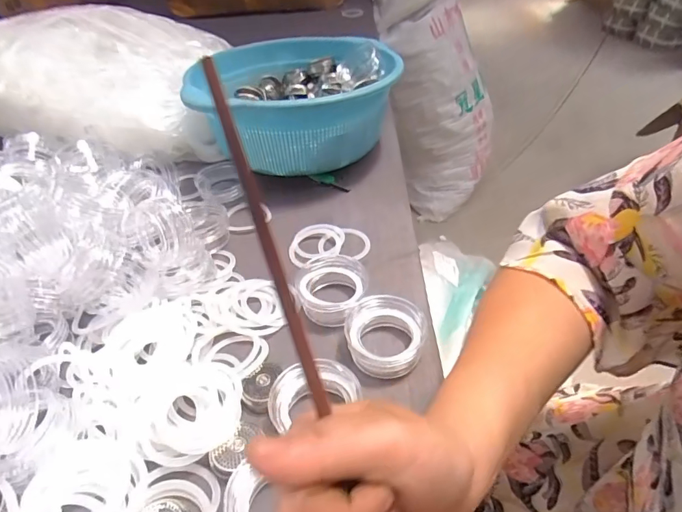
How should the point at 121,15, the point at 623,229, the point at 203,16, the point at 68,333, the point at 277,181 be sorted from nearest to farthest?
the point at 623,229, the point at 68,333, the point at 277,181, the point at 121,15, the point at 203,16

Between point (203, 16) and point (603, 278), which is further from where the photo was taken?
point (203, 16)

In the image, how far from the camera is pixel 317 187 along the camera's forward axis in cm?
59.6

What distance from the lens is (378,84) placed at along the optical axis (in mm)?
527

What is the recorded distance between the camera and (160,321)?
0.419m

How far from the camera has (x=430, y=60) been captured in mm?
1355

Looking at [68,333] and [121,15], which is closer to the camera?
[68,333]

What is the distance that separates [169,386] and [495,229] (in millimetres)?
2024

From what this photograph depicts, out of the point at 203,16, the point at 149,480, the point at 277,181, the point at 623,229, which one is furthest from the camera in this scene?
the point at 203,16

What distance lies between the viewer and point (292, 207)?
570mm

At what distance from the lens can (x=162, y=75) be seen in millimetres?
640

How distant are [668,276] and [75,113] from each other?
2.256ft

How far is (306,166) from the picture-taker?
0.565 meters

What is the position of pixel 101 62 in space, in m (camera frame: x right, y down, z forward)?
(-0.336, -0.271, 0.633)

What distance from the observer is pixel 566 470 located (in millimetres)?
393

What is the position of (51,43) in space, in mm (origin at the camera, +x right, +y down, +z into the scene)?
(-411, -301, 641)

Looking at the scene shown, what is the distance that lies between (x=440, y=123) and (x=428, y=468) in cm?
143.7

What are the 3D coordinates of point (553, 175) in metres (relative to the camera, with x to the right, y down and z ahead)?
(1.057, -0.399, 2.246)

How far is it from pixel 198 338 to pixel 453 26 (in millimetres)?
1293

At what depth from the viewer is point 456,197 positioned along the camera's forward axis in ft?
5.381

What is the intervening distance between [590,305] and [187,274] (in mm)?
347

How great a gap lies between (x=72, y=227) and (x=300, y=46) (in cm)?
46.3

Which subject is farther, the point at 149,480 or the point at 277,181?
the point at 277,181
